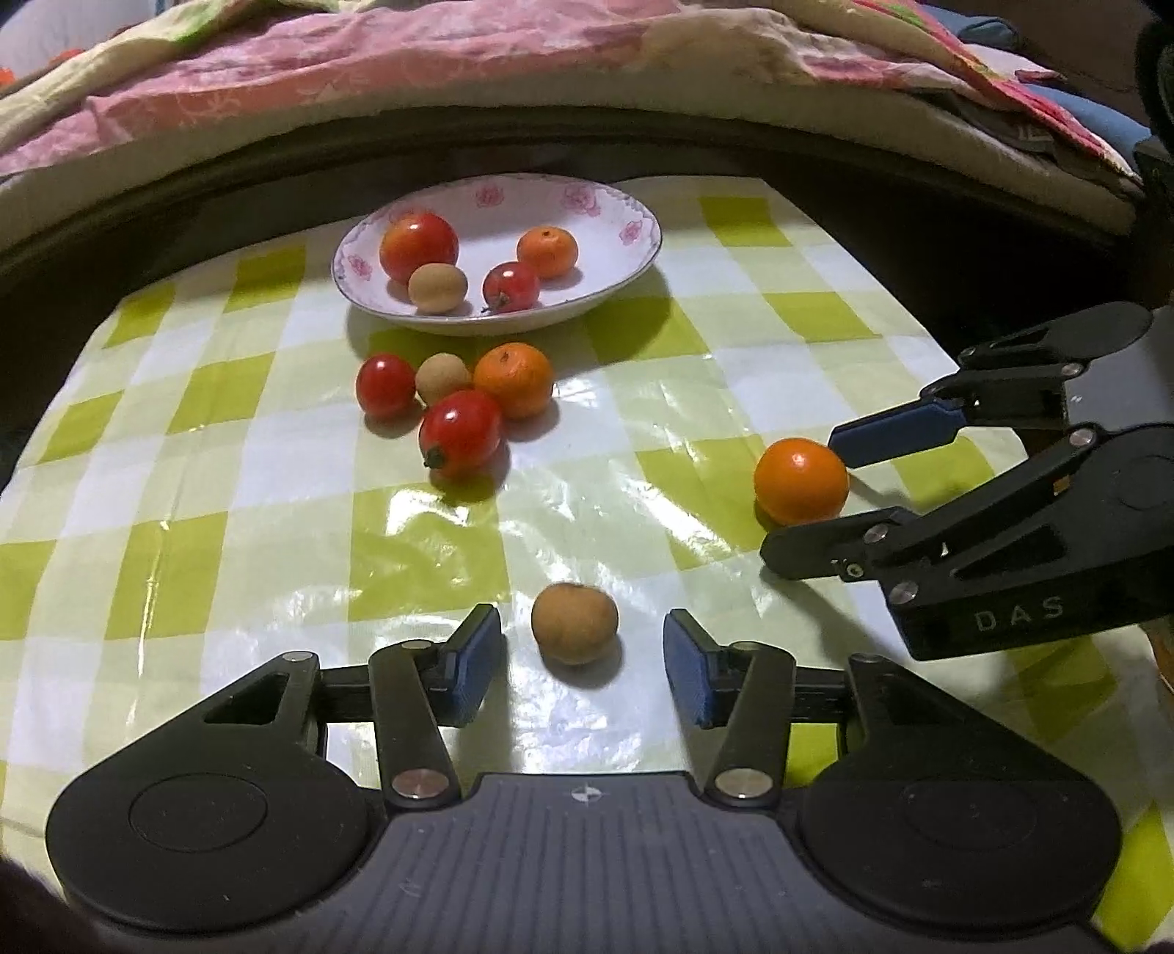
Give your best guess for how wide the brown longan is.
25 millimeters
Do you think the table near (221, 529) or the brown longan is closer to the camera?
the brown longan
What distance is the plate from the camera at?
298 millimeters
